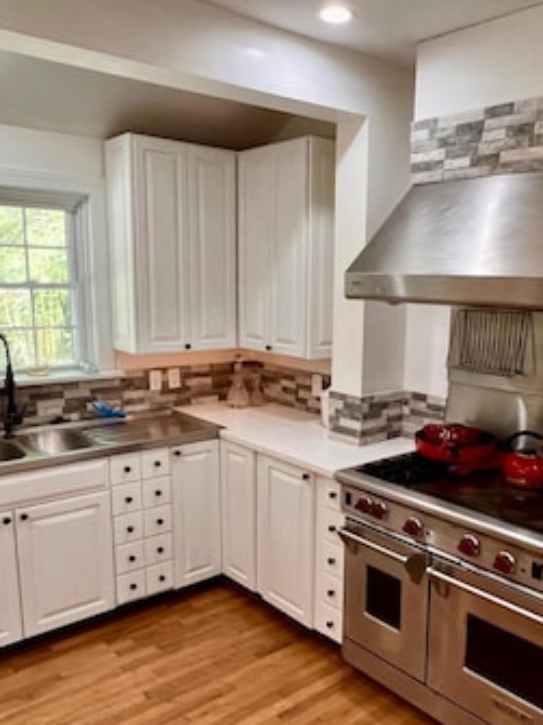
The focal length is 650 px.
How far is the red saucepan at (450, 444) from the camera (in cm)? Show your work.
Edge pixels: (414, 441), (496, 446)
True size: about 32.7 cm
Apparent size = sqrt((496 - 414)^2 + (446 - 441)^2) = 82 px
Distance from the camera = focal length * true size / apparent size = 650 * 32.7 / 82 = 259.2 cm
